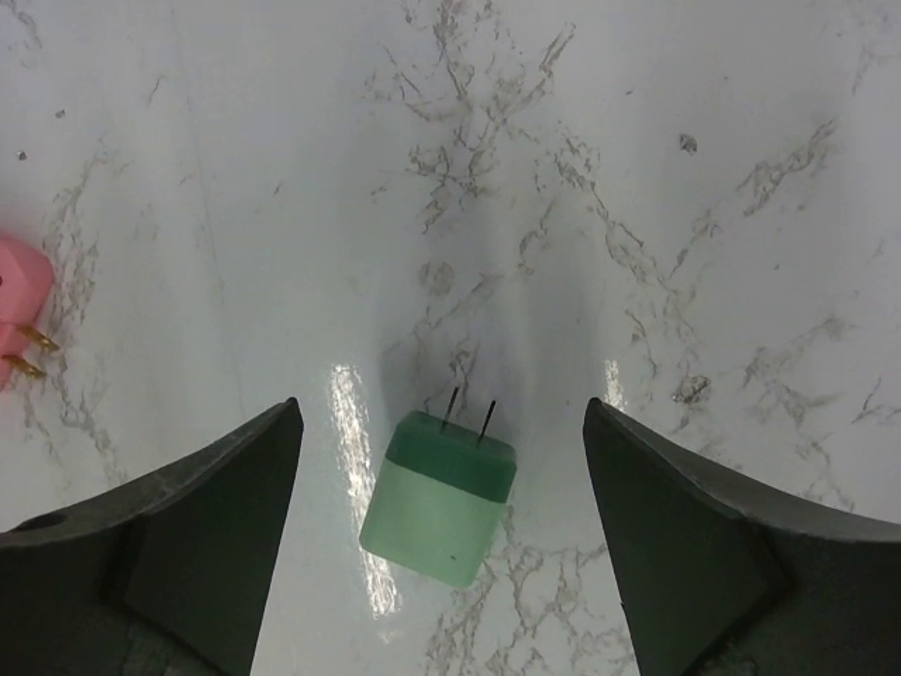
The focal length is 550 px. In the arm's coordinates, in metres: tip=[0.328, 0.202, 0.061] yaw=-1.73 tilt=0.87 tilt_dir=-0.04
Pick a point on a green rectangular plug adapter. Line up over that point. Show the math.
Green rectangular plug adapter: at (445, 475)
Where the gripper would land: (459, 397)
Offset right in the image ≈ -0.002 m
Offset up in the image ≈ -0.021 m
Image right, in the arm's axes = (cos(yaw), sin(yaw)) = (cos(-1.73), sin(-1.73)) = (-0.159, -0.987)
Image up, in the arm's axes = (-sin(yaw), cos(yaw)) = (0.987, -0.159)
Move = offset right × image right + offset up × image up = -0.002 × (-0.159, -0.987) + (-0.021) × (0.987, -0.159) = (-0.020, 0.005) m
Goal = tip + move = (0.328, 0.202) + (-0.020, 0.005) = (0.308, 0.207) m
Length of the move = √((-0.020)² + 0.005²) = 0.021 m
Lined up before moving (within 0.02 m)? 0.021 ≥ 0.02, so no
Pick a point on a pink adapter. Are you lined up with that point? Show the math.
Pink adapter: at (26, 273)
Where the gripper would land: (459, 397)
Offset right in the image ≈ -0.158 m
Offset up in the image ≈ 0.045 m
Image right, in the arm's axes = (cos(yaw), sin(yaw)) = (cos(-1.73), sin(-1.73)) = (-0.159, -0.987)
Image up, in the arm's axes = (-sin(yaw), cos(yaw)) = (0.987, -0.159)
Move = offset right × image right + offset up × image up = -0.158 × (-0.159, -0.987) + 0.045 × (0.987, -0.159) = (0.070, 0.149) m
Goal = tip + move = (0.328, 0.202) + (0.070, 0.149) = (0.398, 0.351) m
Length of the move = √(0.070² + 0.149²) = 0.165 m
Lined up (within 0.02 m)? 0.165 ≥ 0.02, so no
